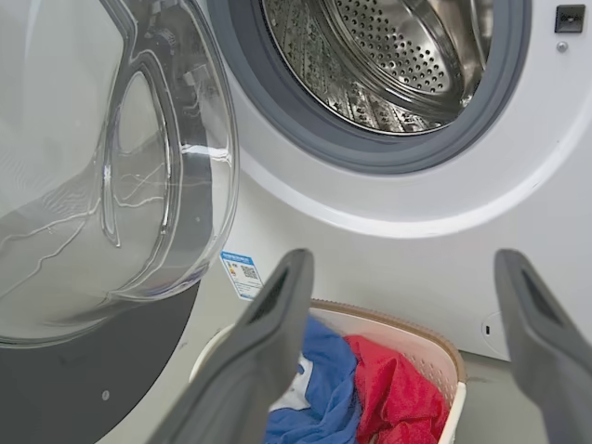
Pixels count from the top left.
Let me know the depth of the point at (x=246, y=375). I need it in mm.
The camera is 81 mm from the point at (x=246, y=375).

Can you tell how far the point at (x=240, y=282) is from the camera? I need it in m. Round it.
It's 0.81 m away.

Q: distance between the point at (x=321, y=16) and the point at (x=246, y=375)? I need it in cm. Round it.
Estimated: 87 cm.

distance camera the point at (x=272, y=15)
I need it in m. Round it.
0.59 m, roughly.

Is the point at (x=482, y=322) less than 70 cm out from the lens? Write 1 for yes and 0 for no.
1

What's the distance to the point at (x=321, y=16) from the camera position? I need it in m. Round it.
Its depth is about 0.85 m.

